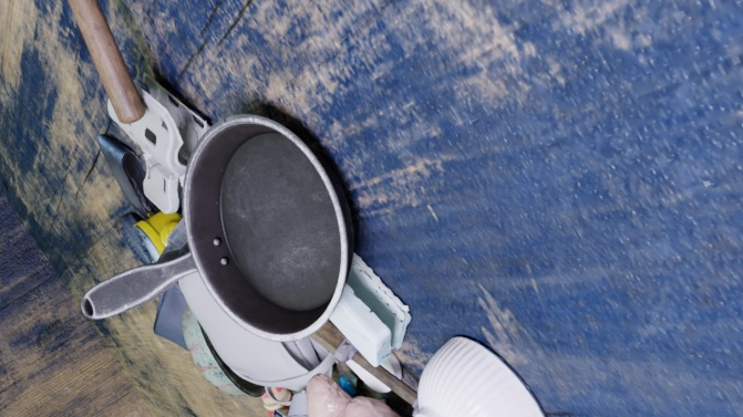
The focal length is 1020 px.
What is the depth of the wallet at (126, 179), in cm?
136.0
